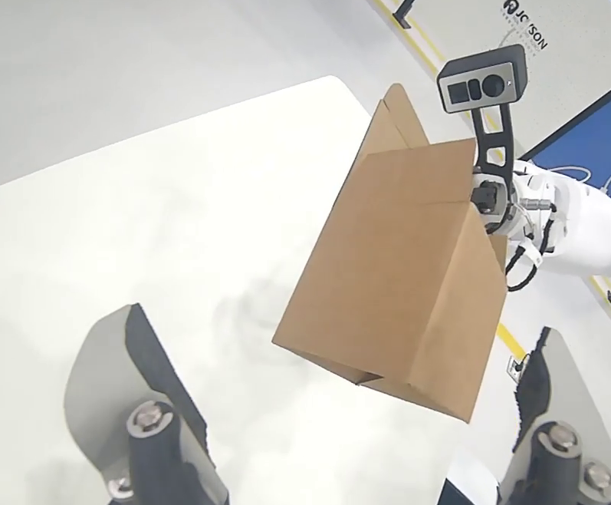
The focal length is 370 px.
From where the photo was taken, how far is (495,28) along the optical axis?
101.18 inches

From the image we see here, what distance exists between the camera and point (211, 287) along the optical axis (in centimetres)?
42.1

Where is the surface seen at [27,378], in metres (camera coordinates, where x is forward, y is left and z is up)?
(0.291, 0.215, -0.096)

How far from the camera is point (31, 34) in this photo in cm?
123.4

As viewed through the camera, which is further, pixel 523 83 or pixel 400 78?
pixel 400 78

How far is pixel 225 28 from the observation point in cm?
174.6

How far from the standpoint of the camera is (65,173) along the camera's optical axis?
402mm

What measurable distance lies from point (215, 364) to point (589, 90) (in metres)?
3.067

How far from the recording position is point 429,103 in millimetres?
2549

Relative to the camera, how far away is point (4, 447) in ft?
0.852

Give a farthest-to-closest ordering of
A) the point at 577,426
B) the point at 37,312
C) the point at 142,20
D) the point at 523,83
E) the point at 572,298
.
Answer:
the point at 572,298 → the point at 142,20 → the point at 37,312 → the point at 523,83 → the point at 577,426

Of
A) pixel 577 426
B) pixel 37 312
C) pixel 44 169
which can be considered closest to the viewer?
pixel 577 426

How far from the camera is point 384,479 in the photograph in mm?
411

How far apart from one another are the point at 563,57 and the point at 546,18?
0.866 ft

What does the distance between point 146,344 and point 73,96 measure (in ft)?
4.431

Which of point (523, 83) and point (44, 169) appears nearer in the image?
point (523, 83)

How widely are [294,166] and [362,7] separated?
102.64 inches

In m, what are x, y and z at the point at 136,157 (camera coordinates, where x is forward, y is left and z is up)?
(0.455, 0.187, 0.104)

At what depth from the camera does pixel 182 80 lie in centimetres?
145.7

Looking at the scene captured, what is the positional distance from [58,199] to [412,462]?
50.2cm

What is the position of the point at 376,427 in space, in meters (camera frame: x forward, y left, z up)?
(0.444, -0.090, -0.226)

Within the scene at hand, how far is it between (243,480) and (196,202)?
0.313 metres

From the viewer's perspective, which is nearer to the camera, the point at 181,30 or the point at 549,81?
the point at 181,30
